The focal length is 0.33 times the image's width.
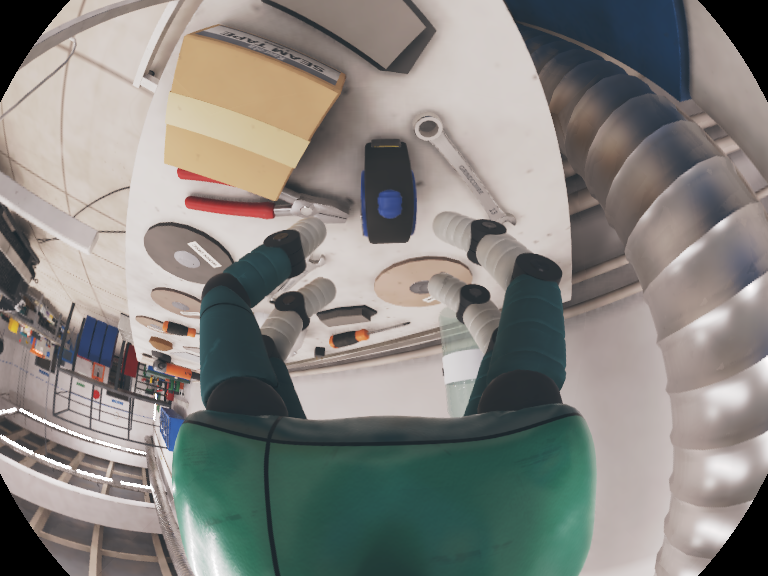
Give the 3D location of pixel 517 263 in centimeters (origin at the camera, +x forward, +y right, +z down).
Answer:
(7.7, 4.4, -0.8)

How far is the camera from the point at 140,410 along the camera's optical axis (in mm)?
6757

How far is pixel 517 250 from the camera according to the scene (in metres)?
0.084

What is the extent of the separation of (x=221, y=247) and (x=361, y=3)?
0.295m

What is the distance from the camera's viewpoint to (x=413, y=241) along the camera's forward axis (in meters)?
0.293

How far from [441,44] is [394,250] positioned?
0.230 m

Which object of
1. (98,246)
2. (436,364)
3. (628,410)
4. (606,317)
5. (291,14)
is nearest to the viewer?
(291,14)

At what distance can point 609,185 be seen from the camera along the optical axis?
0.209 metres

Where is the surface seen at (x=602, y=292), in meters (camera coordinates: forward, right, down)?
(0.499, 0.569, 0.012)

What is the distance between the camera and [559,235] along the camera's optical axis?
10.95 inches

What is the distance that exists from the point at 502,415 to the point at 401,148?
0.592 ft

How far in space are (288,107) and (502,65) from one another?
14.2 cm

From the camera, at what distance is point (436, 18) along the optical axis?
0.294 feet

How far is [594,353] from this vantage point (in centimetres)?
47.0

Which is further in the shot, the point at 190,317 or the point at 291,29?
the point at 190,317

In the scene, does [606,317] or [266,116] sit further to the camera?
[606,317]

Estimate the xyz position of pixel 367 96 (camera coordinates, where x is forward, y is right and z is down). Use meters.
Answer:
(0.142, -0.011, -0.131)

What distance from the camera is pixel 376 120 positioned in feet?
0.525

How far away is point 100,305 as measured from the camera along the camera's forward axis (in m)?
2.464

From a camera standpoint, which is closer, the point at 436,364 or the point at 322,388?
the point at 436,364

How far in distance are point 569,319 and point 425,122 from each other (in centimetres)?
62.4

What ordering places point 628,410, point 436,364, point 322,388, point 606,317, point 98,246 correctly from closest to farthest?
point 628,410
point 606,317
point 436,364
point 322,388
point 98,246

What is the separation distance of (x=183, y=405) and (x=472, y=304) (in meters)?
4.239
